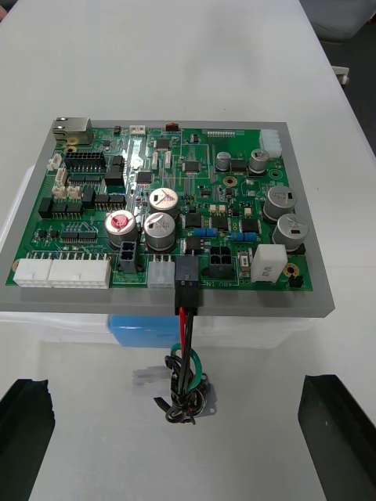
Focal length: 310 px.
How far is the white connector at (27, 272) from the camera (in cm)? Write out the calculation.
True span ≈ 1.9 cm
Opposite edges: (15, 272), (49, 273)
Apparent span = √((49 - 15)² + (273 - 272)²) = 34 px
Distance = focal length · true span / apparent span = 310 · 1.9 / 34 = 17.3 cm
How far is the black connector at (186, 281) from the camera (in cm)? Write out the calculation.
True span ≈ 2.8 cm
Opposite edges: (186, 256), (186, 308)
Apparent span = 308 - 256 = 52 px
Distance = focal length · true span / apparent span = 310 · 2.8 / 52 = 16.7 cm
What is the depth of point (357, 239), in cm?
37.8
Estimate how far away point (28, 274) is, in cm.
16.4
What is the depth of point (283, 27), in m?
0.68
